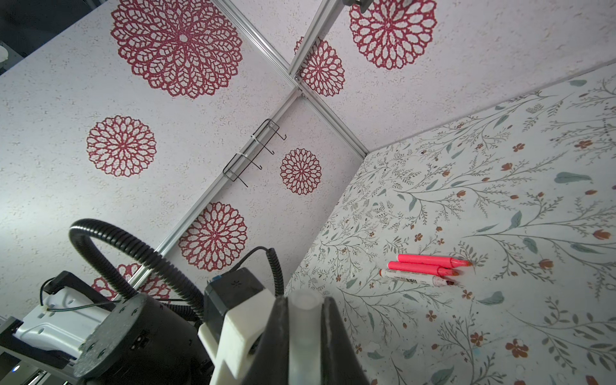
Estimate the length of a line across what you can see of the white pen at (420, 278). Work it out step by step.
Real size ~ 12.3 cm
Endpoints: (379, 272), (454, 283)
Size in the image = sqrt((454 - 379)**2 + (283 - 272)**2) = 76 px
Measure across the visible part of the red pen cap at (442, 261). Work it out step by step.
Real size ~ 10.9 cm
Endpoints: (398, 256), (470, 265)
Size in the image = sqrt((470 - 398)**2 + (265 - 256)**2) = 73 px
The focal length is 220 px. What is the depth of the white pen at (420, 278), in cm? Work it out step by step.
Depth = focal length * real size / size in the image = 220 * 12.3 / 76 = 35.6 cm
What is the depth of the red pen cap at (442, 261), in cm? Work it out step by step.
Depth = focal length * real size / size in the image = 220 * 10.9 / 73 = 32.8 cm
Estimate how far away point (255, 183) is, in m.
0.769
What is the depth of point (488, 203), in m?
0.339
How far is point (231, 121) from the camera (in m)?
0.753
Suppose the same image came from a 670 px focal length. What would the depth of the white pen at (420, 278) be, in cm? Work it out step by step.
Depth = focal length * real size / size in the image = 670 * 12.3 / 76 = 108.4 cm
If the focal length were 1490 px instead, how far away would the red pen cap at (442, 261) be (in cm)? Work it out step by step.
Depth = focal length * real size / size in the image = 1490 * 10.9 / 73 = 222.5 cm
